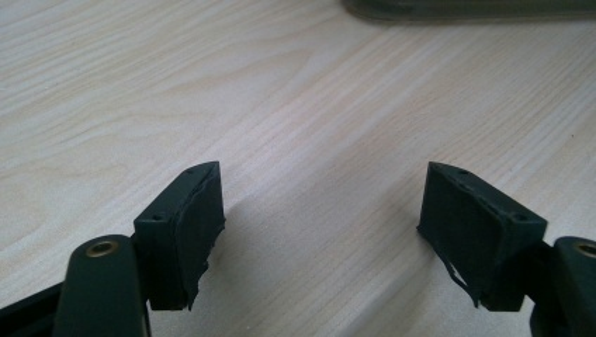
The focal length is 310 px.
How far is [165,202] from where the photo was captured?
69mm

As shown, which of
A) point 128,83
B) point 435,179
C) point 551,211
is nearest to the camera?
point 435,179

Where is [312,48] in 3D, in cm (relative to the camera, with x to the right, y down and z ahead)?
(0.7, -5.9, 15.0)

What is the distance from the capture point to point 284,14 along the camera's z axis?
0.162 meters

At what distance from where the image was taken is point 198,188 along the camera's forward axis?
0.254 ft

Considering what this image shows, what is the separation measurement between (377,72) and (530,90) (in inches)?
2.76

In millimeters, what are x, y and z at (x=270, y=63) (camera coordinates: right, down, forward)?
(-13, -50, 145)

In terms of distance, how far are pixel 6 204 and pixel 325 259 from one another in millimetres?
117

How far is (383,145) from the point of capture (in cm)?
12.4

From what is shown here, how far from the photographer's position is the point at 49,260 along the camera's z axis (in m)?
0.101

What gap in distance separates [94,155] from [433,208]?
0.409 feet

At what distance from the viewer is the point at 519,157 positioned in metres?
0.122

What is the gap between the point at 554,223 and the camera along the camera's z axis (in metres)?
0.108

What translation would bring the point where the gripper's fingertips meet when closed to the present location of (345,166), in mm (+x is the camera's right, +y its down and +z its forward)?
(9, -8, 6)

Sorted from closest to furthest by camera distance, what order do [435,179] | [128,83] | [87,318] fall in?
[87,318], [435,179], [128,83]

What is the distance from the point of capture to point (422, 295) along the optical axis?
97 mm

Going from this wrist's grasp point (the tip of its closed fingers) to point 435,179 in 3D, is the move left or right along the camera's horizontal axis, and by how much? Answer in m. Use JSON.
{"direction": "right", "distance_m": 0.028}

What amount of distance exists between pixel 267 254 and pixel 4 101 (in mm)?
135

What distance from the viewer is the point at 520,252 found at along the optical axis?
0.198ft

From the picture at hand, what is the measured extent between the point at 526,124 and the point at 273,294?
12.6 centimetres

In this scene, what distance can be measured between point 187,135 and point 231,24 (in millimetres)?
71

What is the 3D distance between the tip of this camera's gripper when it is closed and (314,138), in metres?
0.023

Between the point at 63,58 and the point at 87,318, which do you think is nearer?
the point at 87,318

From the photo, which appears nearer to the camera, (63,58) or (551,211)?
(551,211)

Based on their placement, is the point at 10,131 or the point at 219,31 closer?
the point at 10,131

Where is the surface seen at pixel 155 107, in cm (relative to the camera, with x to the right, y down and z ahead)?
(-6.2, -2.7, 13.2)

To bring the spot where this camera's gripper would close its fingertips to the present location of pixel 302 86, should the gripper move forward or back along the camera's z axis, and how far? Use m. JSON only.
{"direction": "forward", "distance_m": 0.025}
